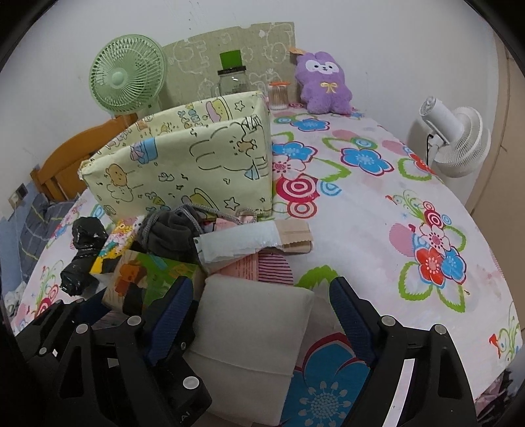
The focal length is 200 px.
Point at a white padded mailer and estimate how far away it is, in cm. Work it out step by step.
Position in the image: (236, 246)
Endpoints: (198, 255), (310, 230)
Size in the image = √((310 − 198)² + (255 − 230)²) = 115 px
Physical size ≈ 8.5 cm
Distance = focal length × physical size / size in the image = 200 × 8.5 / 115 = 14.8 cm
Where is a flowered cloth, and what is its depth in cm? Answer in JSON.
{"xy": [377, 230], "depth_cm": 16.5}
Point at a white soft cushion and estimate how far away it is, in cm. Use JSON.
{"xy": [249, 328], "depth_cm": 9.9}
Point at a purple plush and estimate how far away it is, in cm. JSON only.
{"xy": [323, 82], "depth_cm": 38.8}
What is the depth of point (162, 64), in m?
0.302
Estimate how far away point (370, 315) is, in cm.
7.2
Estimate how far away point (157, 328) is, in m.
0.066
